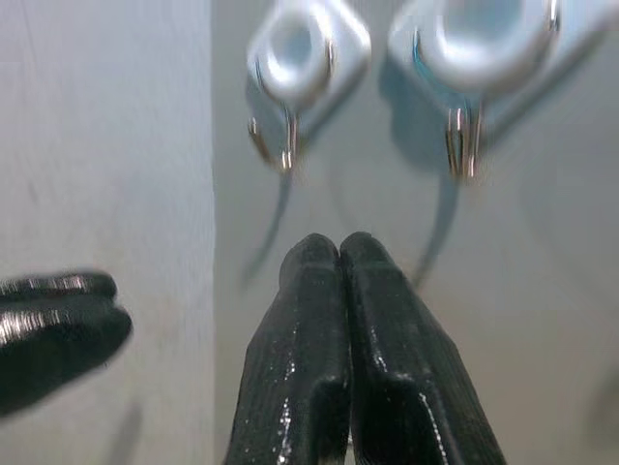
Camera distance of point (169, 371) in m? Return JSON. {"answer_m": 0.18}
does point (338, 171) sit closer to the lens than point (214, 19) does
Return JSON. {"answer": true}
Do you think point (538, 54) or point (301, 208) is closer to the camera? Return JSON. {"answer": "point (538, 54)"}
Camera-to-point (82, 25) range in m? Return JSON. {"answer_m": 0.19}
Could you estimate how far point (191, 276) is from the camera in m? Return JSON. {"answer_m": 0.17}
Tell me the distance between point (169, 371) and point (538, 54). [m] Return JSON. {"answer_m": 0.19}
Not the pixel distance, the real one: how far is point (191, 276) from point (214, 19) in m? Return JSON. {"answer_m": 0.10}
